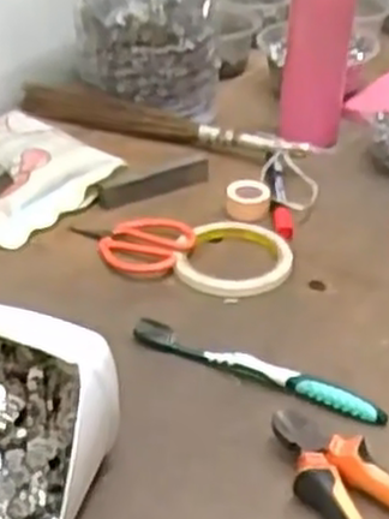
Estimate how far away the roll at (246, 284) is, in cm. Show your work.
Edge pixels: (176, 259), (293, 259)
Actual size parallel to the image plane ≈ 9.6 cm
Size in pixels = 293 - 176 = 117 px
Focal length ≈ 890 px
Depth = focal length × actual size / size in pixels = 890 × 9.6 / 117 = 73.0 cm
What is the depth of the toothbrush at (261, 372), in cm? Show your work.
Edge pixels: (134, 327), (388, 417)
Actual size parallel to the image plane ≈ 18.5 cm
Size in pixels = √((388 - 134)² + (417 - 327)²) = 269 px
Depth = focal length × actual size / size in pixels = 890 × 18.5 / 269 = 61.2 cm
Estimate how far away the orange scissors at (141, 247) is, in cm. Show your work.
Edge pixels: (72, 230), (194, 230)
Actual size parallel to the image plane ≈ 10.2 cm
Size in pixels = 194 - 72 = 122 px
Depth = focal length × actual size / size in pixels = 890 × 10.2 / 122 = 74.4 cm
